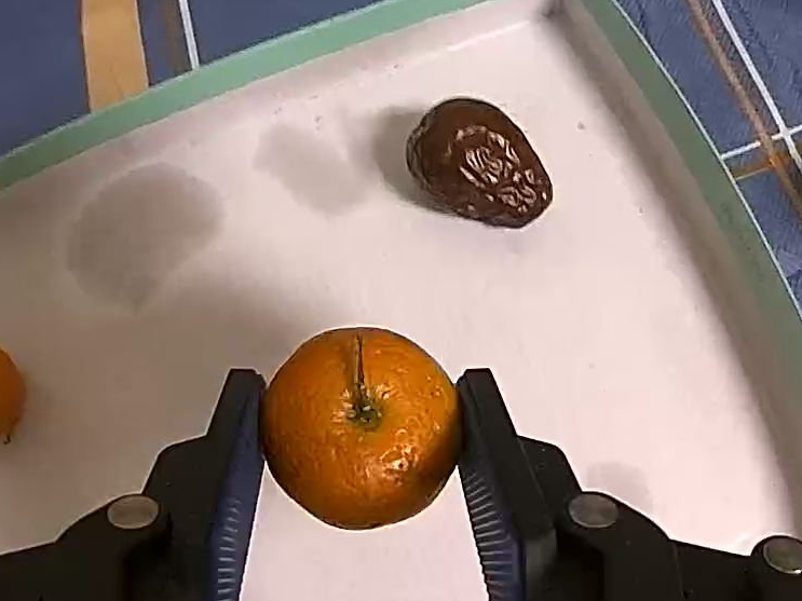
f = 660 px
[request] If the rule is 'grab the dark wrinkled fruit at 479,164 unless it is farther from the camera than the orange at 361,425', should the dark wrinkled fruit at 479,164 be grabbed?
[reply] no
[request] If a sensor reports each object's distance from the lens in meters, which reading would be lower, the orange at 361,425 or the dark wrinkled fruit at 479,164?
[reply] the orange
